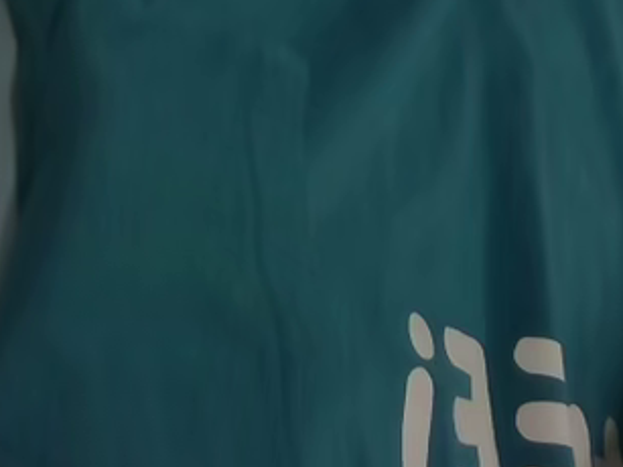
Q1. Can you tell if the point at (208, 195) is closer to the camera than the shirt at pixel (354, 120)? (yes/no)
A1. Yes

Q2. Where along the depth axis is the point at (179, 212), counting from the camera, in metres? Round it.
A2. Maybe 0.26 metres.

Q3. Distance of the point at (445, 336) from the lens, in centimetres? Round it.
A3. Somewhere near 37 centimetres.

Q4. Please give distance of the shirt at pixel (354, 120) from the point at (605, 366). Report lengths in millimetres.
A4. About 183 millimetres apart.

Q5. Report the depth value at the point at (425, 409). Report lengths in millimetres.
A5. Roughly 348 millimetres.

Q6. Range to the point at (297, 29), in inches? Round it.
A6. Looks like 13 inches.

